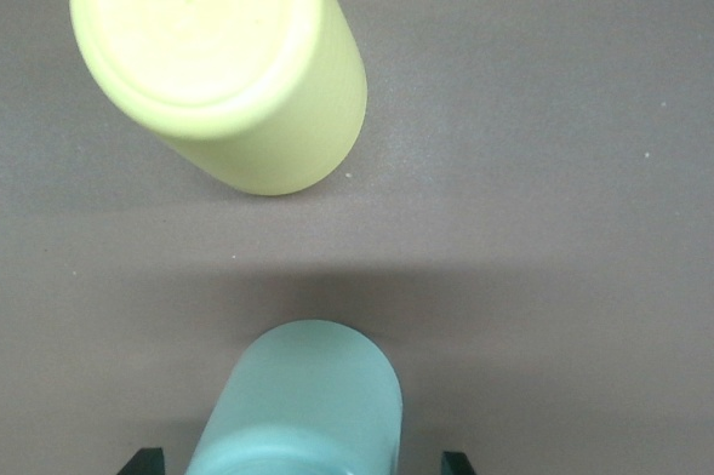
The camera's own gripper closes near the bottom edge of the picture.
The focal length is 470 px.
* **the yellow cup sideways distance from gripper:** Left 0.9 cm.
